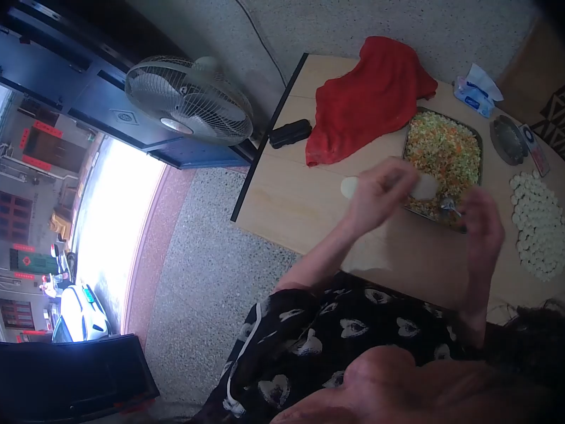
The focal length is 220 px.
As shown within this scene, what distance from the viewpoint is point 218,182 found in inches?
57.12

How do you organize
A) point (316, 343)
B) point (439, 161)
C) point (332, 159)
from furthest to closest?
point (332, 159) → point (439, 161) → point (316, 343)

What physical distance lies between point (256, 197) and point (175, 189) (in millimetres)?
1308

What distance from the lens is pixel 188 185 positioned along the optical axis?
1.518 metres

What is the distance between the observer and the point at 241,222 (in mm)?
524

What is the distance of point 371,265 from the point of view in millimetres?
415

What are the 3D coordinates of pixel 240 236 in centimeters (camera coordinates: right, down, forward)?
(-26.1, 15.3, 133.3)

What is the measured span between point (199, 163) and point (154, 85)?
1079 millimetres

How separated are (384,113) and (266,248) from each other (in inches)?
39.90

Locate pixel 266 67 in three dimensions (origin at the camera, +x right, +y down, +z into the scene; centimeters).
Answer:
(-5.9, -55.8, 70.1)

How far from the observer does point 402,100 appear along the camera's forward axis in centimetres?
38.6

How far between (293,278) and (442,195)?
348 millimetres

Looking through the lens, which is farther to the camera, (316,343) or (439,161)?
(439,161)

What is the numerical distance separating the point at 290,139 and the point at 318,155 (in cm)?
8.2

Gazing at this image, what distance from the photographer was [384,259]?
1.342 feet

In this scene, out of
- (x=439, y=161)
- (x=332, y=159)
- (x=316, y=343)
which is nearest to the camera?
(x=316, y=343)

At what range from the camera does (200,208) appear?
4.783ft

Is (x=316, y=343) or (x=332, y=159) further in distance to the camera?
(x=332, y=159)

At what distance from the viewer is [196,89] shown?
49.8 cm

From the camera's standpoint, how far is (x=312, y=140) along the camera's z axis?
485 millimetres

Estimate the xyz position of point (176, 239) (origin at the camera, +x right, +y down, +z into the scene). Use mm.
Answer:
(-804, 210, 1499)

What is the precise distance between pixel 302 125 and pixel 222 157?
3.037ft
